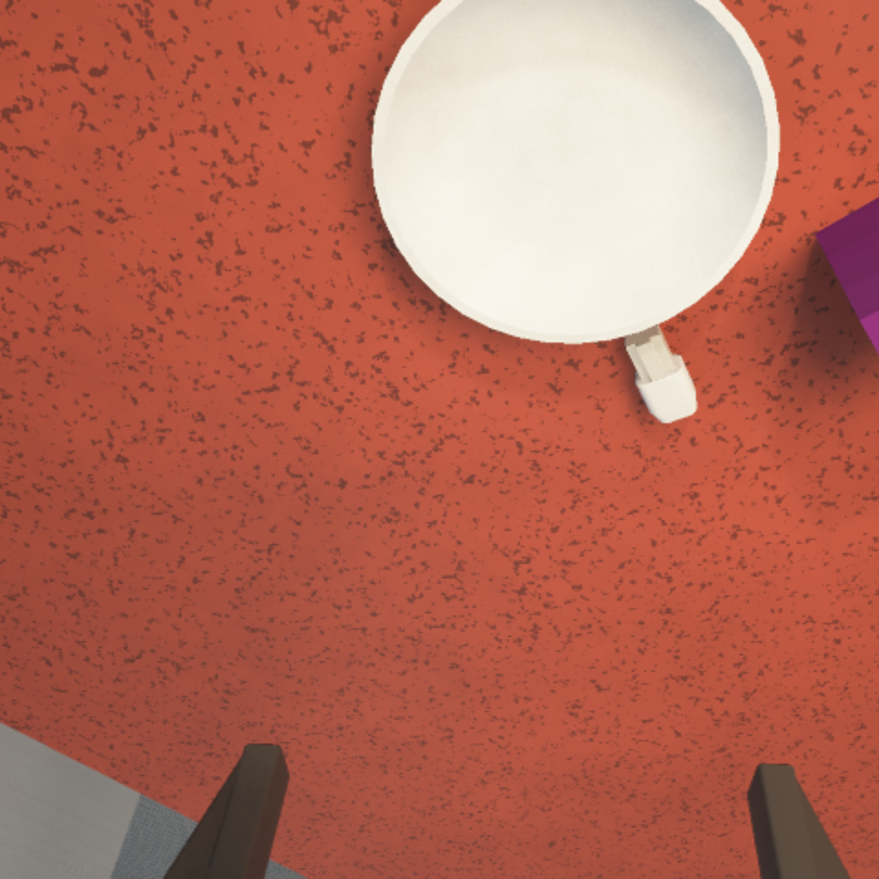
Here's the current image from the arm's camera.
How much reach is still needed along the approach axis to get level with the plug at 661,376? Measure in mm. 167
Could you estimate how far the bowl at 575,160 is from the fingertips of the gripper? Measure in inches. 6.9
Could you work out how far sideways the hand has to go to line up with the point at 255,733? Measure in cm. left: 14.3
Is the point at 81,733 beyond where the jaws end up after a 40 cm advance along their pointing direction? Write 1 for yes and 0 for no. 0
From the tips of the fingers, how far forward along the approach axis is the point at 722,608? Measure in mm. 179
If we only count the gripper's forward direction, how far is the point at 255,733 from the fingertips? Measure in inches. 6.9
